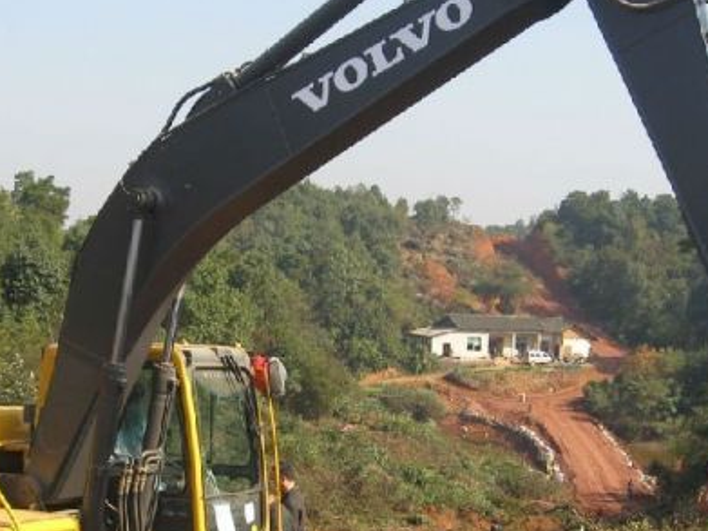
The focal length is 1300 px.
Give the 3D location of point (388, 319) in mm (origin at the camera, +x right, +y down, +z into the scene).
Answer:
(1944, 3104, 74086)

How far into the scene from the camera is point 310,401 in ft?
138

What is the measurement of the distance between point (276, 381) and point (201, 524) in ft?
3.86

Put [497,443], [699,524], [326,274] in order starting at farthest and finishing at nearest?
[326,274], [497,443], [699,524]

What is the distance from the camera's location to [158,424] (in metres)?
8.42

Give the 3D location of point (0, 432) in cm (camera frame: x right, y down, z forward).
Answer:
(-260, 122, 942)

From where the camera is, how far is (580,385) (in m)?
69.8

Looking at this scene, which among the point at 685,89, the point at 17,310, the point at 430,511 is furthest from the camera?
the point at 17,310

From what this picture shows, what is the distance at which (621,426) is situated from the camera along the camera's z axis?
55.9m

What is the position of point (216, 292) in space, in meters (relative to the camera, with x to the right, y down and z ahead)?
(-4.16, 0.82, 39.17)

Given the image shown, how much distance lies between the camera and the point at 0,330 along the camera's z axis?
27.3 meters

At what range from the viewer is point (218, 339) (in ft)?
120

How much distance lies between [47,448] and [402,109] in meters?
3.22

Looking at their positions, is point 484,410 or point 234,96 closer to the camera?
point 234,96

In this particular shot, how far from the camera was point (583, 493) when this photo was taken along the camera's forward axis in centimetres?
3898

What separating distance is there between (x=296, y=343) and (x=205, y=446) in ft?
119

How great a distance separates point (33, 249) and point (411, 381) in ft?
104

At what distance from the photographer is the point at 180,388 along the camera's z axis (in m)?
8.54

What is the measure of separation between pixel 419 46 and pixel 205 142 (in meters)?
1.44

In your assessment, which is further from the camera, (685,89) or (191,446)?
(191,446)

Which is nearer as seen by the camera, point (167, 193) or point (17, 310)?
point (167, 193)

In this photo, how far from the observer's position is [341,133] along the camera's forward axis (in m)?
7.44

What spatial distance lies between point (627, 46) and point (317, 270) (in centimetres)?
6712
